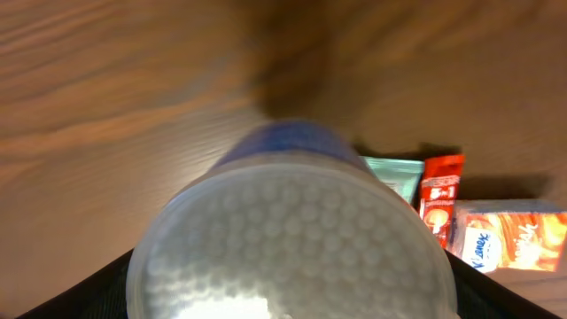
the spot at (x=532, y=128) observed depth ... 20.4cm
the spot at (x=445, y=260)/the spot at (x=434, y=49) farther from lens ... the spot at (x=434, y=49)
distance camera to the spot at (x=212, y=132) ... 20.5cm
